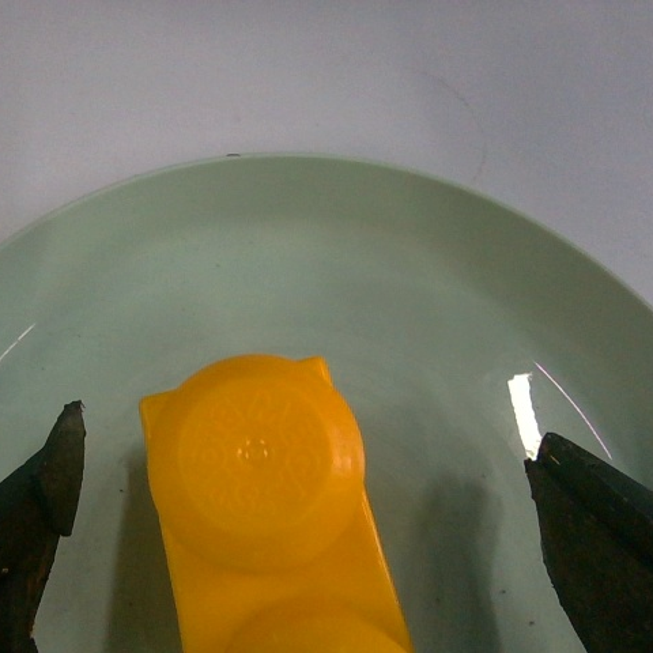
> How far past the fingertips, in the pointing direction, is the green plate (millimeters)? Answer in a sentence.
In the gripper's forward direction, the gap from the tips to the green plate measures 40 millimeters.
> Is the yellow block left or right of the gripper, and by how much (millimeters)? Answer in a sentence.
The side-to-side move that centers the gripper on the yellow block is 6 millimeters to the left.
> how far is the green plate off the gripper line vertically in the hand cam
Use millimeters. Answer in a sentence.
According to the wrist camera, the green plate sits relative to the claw's center line at 14 millimeters up.
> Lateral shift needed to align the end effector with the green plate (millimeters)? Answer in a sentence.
Relative to the jaws, the side-to-side position of the green plate is 34 millimeters to the right.
